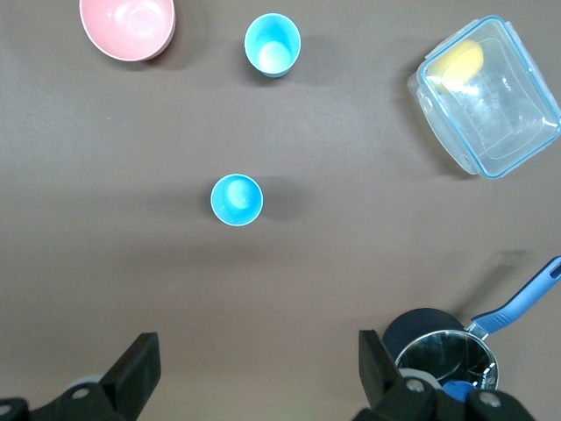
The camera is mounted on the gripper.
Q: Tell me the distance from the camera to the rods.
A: no rods in this image
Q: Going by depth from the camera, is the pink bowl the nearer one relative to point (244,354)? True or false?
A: true
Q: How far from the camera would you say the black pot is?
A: 576 mm
